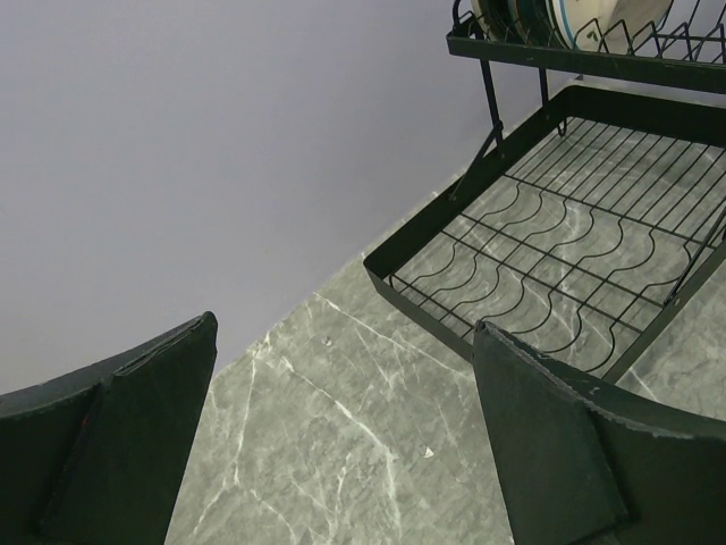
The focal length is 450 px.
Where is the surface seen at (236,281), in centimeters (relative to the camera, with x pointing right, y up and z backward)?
(-16.1, -0.7, -57.3)

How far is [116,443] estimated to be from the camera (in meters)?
0.090

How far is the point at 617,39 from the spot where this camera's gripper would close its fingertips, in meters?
0.354

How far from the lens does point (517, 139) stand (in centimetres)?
60.9

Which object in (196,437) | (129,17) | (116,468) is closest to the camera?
(116,468)

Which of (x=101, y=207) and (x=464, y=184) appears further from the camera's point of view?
(x=464, y=184)

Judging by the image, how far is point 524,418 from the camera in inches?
4.01

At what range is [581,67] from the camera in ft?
1.150

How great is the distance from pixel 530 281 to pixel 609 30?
258 millimetres

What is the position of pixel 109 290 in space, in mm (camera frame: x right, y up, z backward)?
(-280, -16, -490)

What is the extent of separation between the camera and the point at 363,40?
20.40 inches

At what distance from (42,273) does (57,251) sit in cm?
2.7

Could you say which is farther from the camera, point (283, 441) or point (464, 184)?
point (464, 184)

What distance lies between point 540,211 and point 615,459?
1.785 feet

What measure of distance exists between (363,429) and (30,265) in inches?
14.93

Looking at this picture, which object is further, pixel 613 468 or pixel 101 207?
pixel 101 207

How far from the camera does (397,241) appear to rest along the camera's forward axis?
1.854 feet

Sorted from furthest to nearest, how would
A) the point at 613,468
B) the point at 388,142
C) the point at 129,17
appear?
the point at 388,142 → the point at 129,17 → the point at 613,468

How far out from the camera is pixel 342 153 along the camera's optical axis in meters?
0.572

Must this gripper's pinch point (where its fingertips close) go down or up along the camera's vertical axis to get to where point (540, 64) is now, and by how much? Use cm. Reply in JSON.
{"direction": "up", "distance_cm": 19.9}

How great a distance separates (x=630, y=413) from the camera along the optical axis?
0.073 m

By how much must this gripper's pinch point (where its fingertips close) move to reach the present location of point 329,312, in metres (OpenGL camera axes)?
(-0.038, -0.034, -0.461)

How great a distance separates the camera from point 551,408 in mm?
88

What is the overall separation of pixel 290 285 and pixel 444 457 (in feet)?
1.008

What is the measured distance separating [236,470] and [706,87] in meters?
0.554

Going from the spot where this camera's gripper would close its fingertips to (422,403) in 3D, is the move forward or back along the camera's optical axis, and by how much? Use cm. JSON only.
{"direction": "forward", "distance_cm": 32.9}

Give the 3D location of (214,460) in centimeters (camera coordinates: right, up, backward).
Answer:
(-17.5, -22.1, -52.7)
